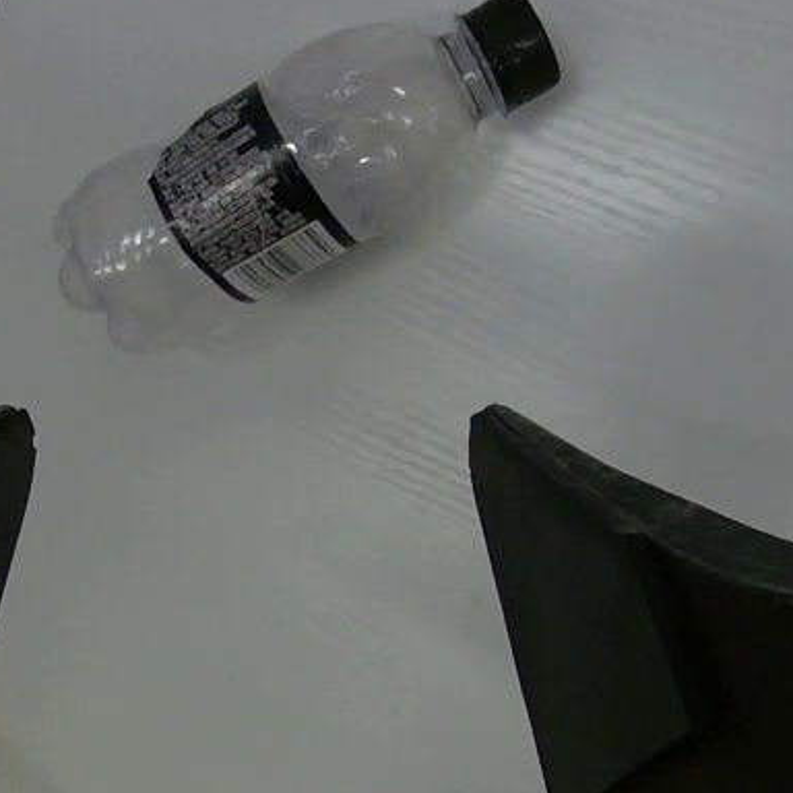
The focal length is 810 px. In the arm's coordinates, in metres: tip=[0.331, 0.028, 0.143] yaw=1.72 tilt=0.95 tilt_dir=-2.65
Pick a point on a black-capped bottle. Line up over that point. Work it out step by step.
Black-capped bottle: at (273, 184)
Spot straight below the gripper: (427, 370)
Offset right in the picture ≈ -0.028 m
Offset up in the picture ≈ 0.055 m
Picture right, in the arm's axes = (cos(yaw), sin(yaw)) = (cos(1.72), sin(1.72)) = (-0.149, 0.989)
Picture up, in the arm's axes = (-sin(yaw), cos(yaw)) = (-0.989, -0.149)
Move = offset right × picture right + offset up × picture up = -0.028 × (-0.149, 0.989) + 0.055 × (-0.989, -0.149) = (-0.050, -0.036) m
New position = tip + move = (0.331, 0.028) + (-0.050, -0.036) = (0.281, -0.008) m
Distance to move = √((-0.050)² + (-0.036)²) = 0.062 m
Lined up before moving (within 0.02 m)? 0.062 ≥ 0.02, so no
